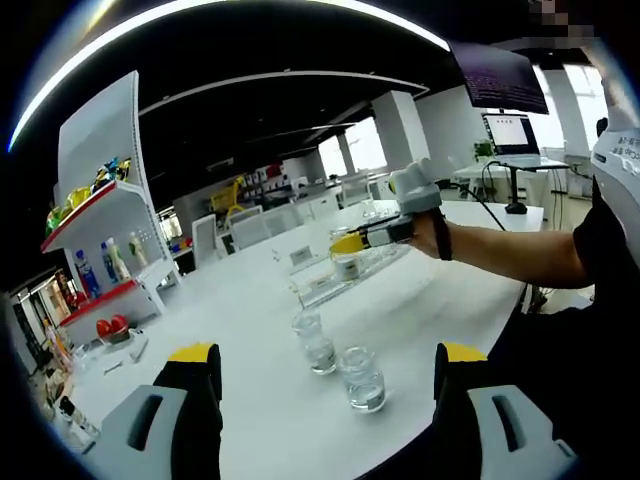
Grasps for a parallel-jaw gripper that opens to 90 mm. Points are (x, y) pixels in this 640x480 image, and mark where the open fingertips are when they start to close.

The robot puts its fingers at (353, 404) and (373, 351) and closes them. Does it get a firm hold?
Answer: Yes

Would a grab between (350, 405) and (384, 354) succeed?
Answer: Yes

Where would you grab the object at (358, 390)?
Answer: [[333, 386], [388, 368]]

